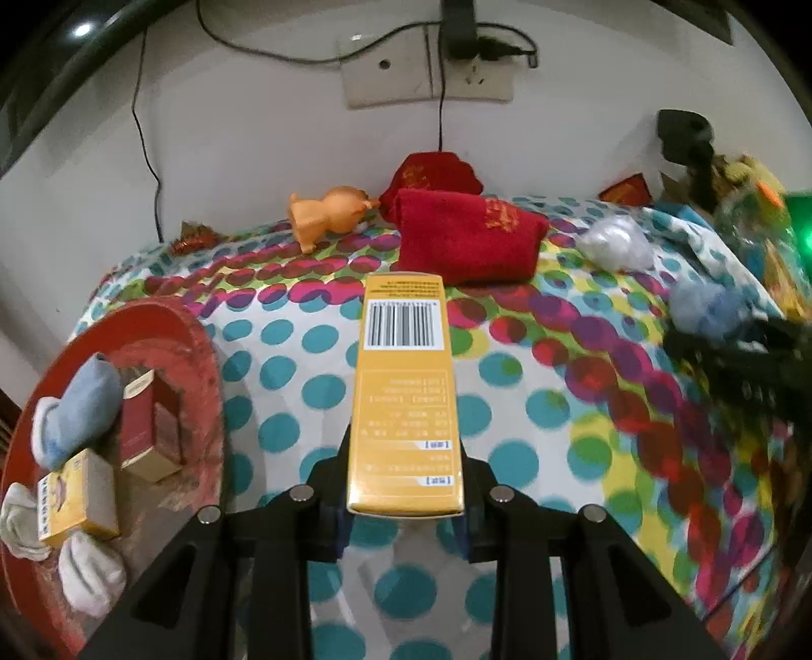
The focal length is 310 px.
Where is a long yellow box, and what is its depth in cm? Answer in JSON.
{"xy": [404, 438], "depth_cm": 8.3}
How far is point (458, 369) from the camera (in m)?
0.169
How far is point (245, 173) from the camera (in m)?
0.284
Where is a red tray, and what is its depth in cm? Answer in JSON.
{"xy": [153, 333], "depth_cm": 20.9}
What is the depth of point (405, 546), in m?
0.111
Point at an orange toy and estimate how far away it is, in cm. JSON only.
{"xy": [342, 207], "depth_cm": 25.1}
